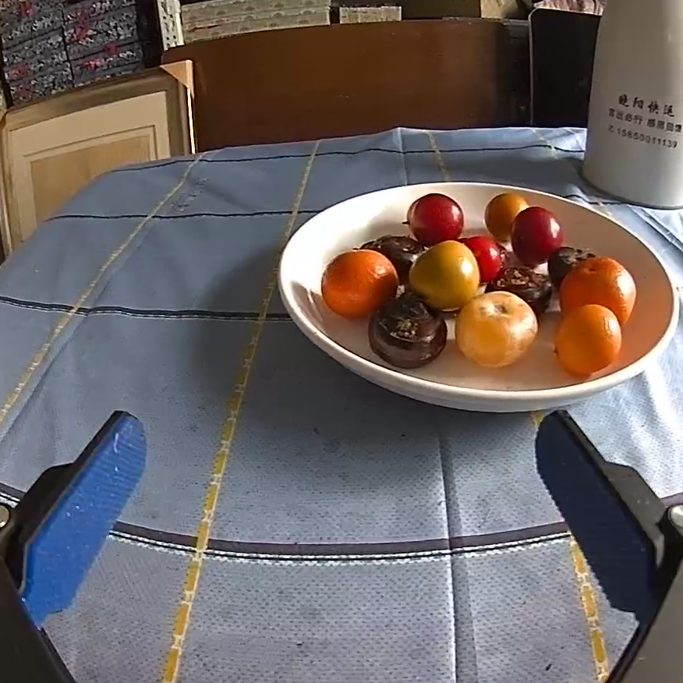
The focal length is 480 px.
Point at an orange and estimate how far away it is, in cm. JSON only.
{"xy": [361, 278], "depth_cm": 26.4}
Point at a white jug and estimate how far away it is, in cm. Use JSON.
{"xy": [647, 99], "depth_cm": 38.0}
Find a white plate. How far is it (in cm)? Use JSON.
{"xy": [348, 222], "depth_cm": 36.5}
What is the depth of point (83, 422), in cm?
23.9
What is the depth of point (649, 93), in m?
0.376
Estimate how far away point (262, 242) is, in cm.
40.6
